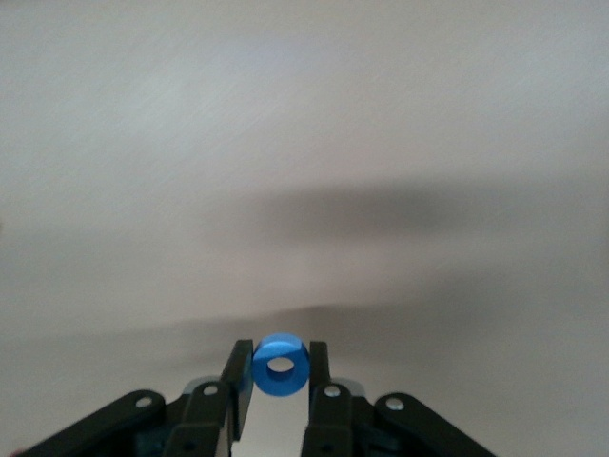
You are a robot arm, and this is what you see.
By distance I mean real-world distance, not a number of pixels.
For the log: distance between the spot at x=307, y=284 and the spot at x=237, y=229? Answer in a sentence.
The distance separating the spot at x=307, y=284 and the spot at x=237, y=229 is roughly 0.050 m.
Say how far the spot at x=4, y=307 is from the spot at x=593, y=63. Answer in a sentence.
distance from the spot at x=4, y=307 to the spot at x=593, y=63 is roughly 0.346 m
Depth reading at the spot at x=307, y=284? Answer in a sentence.
From where the picture was taken, the spot at x=307, y=284 is about 0.208 m away.
How far would I have to move to get from the spot at x=36, y=294 to the spot at x=166, y=268 in a straight line? Answer in a sentence.
The distance from the spot at x=36, y=294 to the spot at x=166, y=268 is 0.077 m.
Quick one: depth of the spot at x=4, y=307? Answer in a sentence.
The depth of the spot at x=4, y=307 is 0.209 m.
What's the camera depth reading for the spot at x=593, y=63? Answer in a sentence.
The z-distance from the camera to the spot at x=593, y=63 is 0.187 m.
